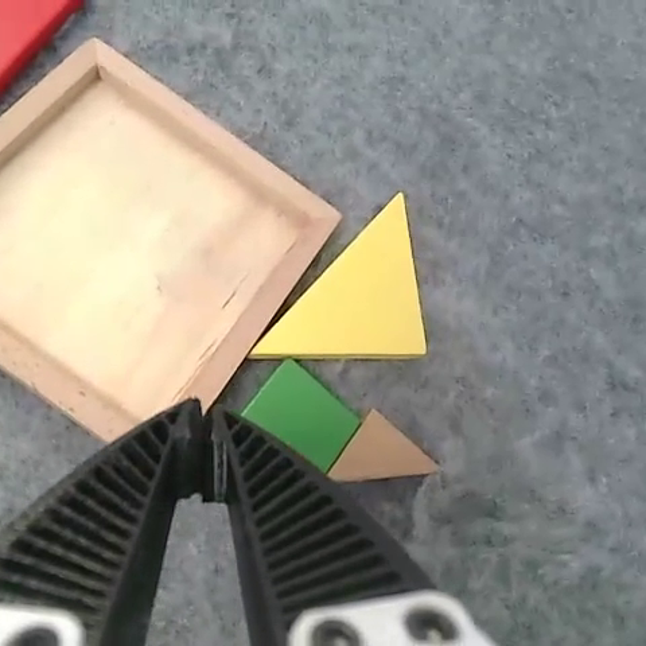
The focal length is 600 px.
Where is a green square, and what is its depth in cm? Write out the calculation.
Pixel: (292, 407)
Opposite edges: (264, 386), (346, 442)
Apparent size = √((346 - 264)² + (442 - 386)²) = 99 px
Real size ≈ 3.5 cm
Distance from the camera = focal length × real size / apparent size = 600 × 3.5 / 99 = 21.2 cm
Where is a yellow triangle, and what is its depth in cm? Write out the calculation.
Pixel: (361, 312)
Opposite edges: (323, 272), (411, 355)
Apparent size = √((411 - 323)² + (355 - 272)²) = 121 px
Real size ≈ 4.6 cm
Distance from the camera = focal length × real size / apparent size = 600 × 4.6 / 121 = 22.8 cm
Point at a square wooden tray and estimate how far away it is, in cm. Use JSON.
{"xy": [106, 245], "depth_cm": 21.8}
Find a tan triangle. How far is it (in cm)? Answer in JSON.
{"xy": [378, 451], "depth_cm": 21.3}
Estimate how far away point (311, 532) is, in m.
0.094
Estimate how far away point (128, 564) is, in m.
0.086
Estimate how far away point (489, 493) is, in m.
0.225
